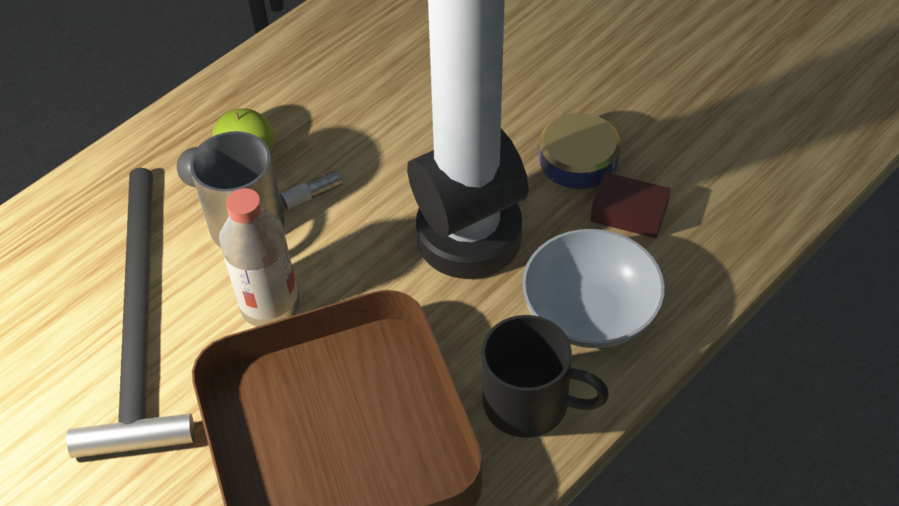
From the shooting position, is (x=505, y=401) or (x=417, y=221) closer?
(x=505, y=401)

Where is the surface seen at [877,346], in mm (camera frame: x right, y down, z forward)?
(754, 164, 2159)

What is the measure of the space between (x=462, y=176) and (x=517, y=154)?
62 mm

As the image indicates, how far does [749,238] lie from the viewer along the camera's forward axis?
124.4 centimetres

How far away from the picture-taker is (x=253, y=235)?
3.616 ft

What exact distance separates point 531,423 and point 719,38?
0.57 metres

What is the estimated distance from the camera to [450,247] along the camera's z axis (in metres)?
1.21

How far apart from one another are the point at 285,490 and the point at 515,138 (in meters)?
0.47

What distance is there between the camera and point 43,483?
110.4 centimetres

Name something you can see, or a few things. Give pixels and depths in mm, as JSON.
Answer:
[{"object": "block", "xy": [630, 204], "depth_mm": 1243}, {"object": "mug", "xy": [529, 365], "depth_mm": 1157}]

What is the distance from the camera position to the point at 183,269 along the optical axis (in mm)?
1246

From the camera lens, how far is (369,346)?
1.18 meters

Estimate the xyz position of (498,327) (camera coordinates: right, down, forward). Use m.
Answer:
(0.044, 0.067, 1.093)

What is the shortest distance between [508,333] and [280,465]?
0.779 feet

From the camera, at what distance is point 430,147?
1.34m

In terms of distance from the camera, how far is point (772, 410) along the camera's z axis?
6.851 ft

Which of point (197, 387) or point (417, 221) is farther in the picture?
point (417, 221)
